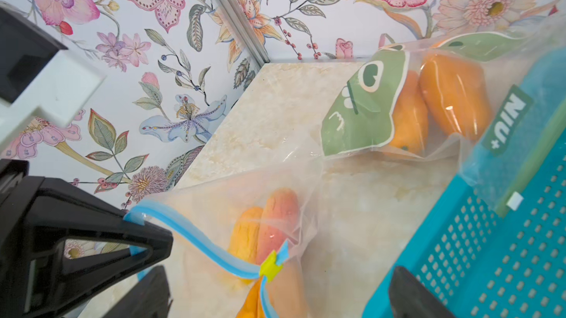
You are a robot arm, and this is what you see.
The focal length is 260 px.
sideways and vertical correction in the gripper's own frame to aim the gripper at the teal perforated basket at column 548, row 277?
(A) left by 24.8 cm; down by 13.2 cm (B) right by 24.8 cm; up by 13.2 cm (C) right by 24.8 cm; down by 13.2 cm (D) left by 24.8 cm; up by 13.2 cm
(C)
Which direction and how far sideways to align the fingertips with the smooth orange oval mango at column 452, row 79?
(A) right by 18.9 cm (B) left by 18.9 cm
(A)
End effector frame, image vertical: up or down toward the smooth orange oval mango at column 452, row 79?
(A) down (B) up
(B)
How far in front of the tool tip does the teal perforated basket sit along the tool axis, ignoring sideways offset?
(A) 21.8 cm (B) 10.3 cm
(B)
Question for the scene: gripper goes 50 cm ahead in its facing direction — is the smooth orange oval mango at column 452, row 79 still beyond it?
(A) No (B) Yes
(A)
